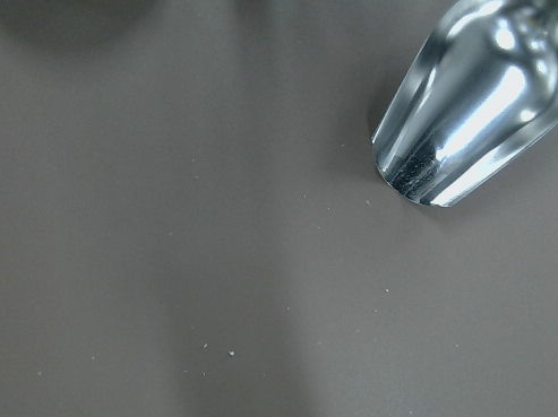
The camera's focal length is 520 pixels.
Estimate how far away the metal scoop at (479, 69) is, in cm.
33.3
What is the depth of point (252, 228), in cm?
37.2
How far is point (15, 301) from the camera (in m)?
0.380
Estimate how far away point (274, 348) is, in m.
0.373
